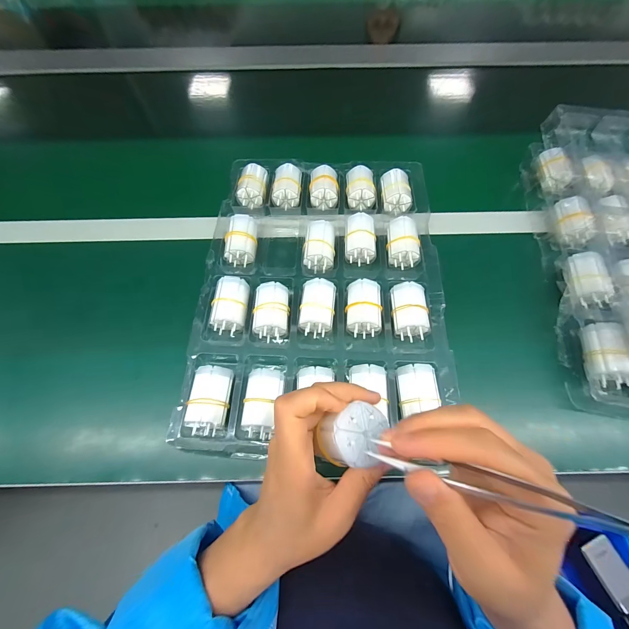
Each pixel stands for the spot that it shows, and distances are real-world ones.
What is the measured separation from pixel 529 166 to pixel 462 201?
1.34 meters

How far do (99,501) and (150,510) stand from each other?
0.491 ft

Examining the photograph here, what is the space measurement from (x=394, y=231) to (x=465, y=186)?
1534 mm

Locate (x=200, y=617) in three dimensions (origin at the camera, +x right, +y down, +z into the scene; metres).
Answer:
(-0.073, 0.194, 0.190)

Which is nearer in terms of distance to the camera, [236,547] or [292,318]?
[236,547]

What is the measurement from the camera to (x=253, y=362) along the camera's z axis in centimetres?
32.6

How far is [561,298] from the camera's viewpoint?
0.34 m

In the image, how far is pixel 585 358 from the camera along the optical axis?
1.036ft

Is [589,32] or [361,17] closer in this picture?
[589,32]

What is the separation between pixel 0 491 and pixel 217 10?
1.44 m

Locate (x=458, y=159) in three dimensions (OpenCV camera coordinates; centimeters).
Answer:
(78.3, -84.3, 161.3)

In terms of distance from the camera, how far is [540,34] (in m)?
0.93

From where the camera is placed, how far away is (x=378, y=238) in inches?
14.76

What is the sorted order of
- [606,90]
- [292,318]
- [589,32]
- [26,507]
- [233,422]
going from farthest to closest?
1. [606,90]
2. [589,32]
3. [26,507]
4. [292,318]
5. [233,422]

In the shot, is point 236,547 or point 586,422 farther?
point 586,422

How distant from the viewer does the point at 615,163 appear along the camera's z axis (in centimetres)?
40.1

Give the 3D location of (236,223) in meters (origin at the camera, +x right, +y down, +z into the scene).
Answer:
(-0.099, -0.114, 0.373)

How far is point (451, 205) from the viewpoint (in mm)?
1675

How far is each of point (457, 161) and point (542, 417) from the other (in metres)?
1.70

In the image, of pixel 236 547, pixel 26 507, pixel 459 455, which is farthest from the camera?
pixel 26 507

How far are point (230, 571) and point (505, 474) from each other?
187mm

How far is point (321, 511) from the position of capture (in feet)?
0.61

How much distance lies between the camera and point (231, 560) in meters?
0.20
